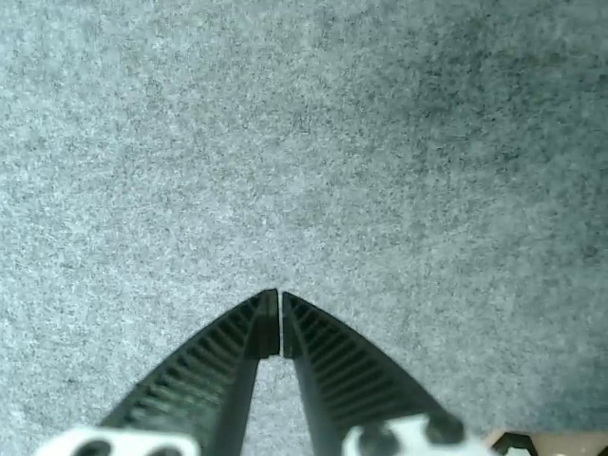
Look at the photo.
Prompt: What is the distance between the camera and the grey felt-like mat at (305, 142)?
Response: Close to 233 mm.

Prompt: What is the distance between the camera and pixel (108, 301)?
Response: Close to 274 mm.

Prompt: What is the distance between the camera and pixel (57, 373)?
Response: Close to 291 mm.

